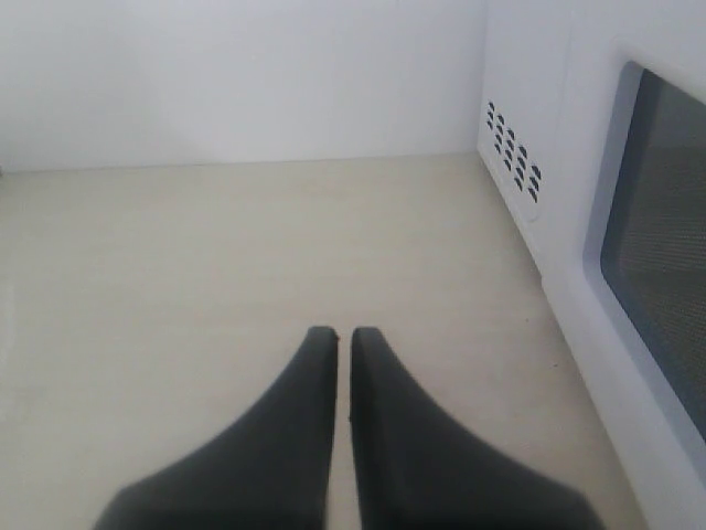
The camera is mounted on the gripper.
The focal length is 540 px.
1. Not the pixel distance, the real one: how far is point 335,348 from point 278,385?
1.8 centimeters
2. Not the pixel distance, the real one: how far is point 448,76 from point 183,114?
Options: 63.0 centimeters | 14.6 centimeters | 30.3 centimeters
30.3 centimeters
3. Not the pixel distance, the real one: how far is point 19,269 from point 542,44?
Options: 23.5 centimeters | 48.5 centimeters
48.5 centimeters
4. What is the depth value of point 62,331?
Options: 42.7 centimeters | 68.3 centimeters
42.7 centimeters
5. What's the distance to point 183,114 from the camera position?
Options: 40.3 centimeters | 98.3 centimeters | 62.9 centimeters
62.9 centimeters
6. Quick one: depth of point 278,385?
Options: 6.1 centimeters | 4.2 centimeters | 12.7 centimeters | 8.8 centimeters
8.8 centimeters
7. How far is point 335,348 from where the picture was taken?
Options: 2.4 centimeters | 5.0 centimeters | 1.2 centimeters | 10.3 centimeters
10.3 centimeters
